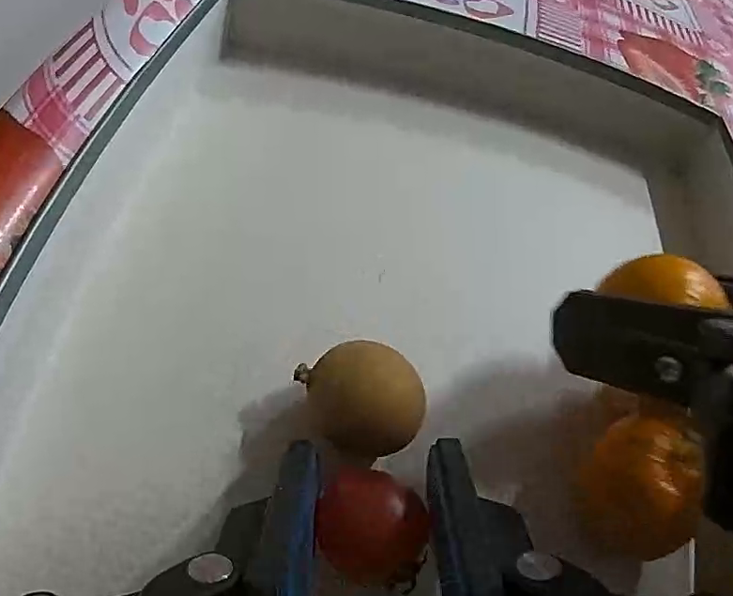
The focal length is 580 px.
I'm checking: the small red tomato further than 20 centimetres from the camera? Reply YES or NO. -> NO
Give the pixel coordinates of a tan round fruit. -> x=368, y=398
